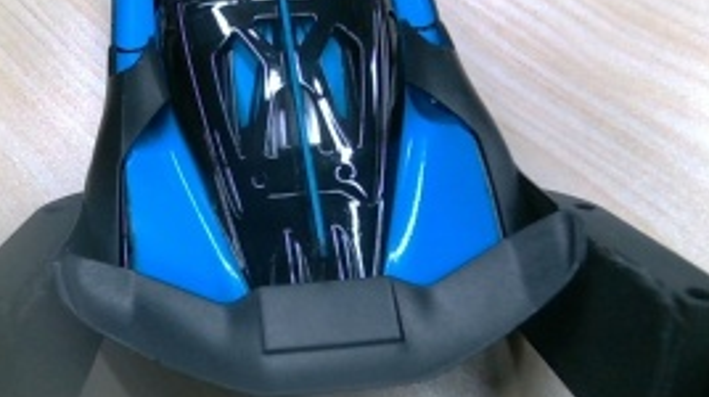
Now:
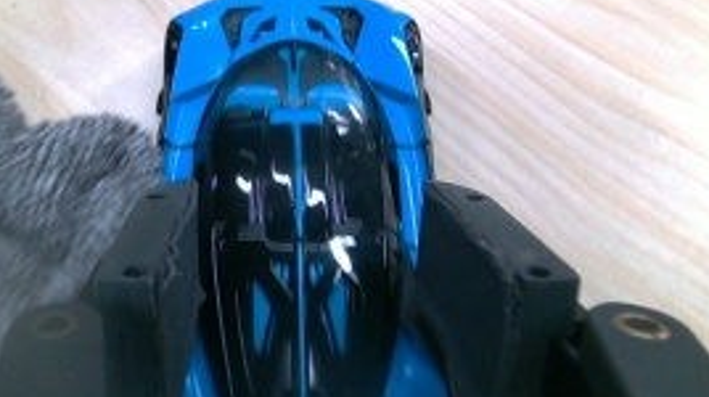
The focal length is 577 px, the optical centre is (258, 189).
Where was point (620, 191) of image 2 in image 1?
[649, 17]
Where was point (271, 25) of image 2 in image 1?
out of view
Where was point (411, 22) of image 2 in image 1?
out of view
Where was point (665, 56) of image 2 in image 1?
out of view
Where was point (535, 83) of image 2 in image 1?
out of view
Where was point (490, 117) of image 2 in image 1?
out of view
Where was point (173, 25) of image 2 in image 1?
out of view
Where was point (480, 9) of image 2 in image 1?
out of view
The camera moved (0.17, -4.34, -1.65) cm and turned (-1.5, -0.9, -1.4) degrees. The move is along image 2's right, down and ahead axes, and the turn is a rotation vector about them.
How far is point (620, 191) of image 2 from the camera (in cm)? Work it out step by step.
In image 1: (649, 17)
Lens distortion: small
Corrected for the turn = (649, 17) rotated by (1.5, 0.9, 1.4) degrees = (670, 8)
Disparity in y = 8 - 191 = -183 px
Pixels from centre = 8 - 189 = -181 px
Depth = (focal length * move down - pixels from centre * move ahead) / disparity = (577 * (-4.34) - (-181) * (-1.65)) / (-183) = (-2504.18 - 298.65) / (-183) = -2802.83 / (-183) = 15.3 cm
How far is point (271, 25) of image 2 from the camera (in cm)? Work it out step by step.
In image 1: out of view, so can't triangulate
Depth by eye ≈ 14.5 cm
